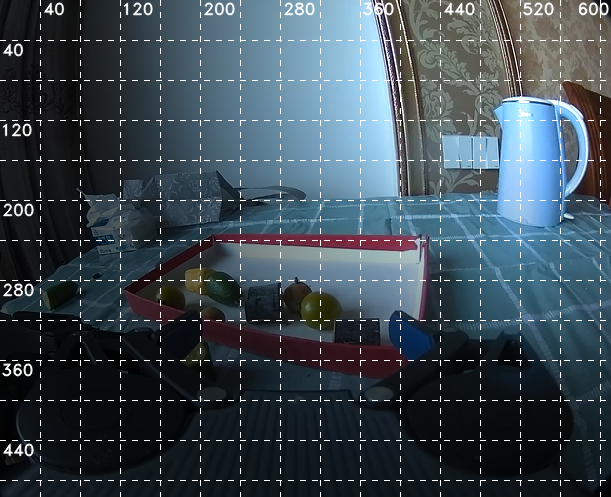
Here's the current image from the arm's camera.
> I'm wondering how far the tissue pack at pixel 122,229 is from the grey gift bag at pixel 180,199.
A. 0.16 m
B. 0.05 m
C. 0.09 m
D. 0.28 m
A
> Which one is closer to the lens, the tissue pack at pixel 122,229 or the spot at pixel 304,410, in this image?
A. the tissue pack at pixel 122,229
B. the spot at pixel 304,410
B
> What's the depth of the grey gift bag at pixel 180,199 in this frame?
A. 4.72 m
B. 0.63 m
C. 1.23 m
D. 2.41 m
B
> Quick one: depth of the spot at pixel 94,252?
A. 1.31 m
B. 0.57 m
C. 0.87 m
B
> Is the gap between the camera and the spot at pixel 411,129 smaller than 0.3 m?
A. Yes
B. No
B
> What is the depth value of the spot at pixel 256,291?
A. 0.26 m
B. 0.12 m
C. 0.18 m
A
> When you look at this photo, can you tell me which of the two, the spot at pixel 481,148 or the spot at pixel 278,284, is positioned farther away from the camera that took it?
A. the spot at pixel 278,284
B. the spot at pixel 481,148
B
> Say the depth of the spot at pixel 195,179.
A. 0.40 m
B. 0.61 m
B
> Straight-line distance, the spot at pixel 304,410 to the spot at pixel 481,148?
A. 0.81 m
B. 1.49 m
A
